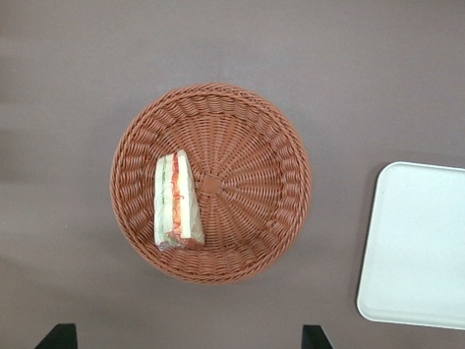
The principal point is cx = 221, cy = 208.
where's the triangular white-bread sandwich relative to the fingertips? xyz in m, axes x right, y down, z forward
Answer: (-0.045, -0.043, 0.341)
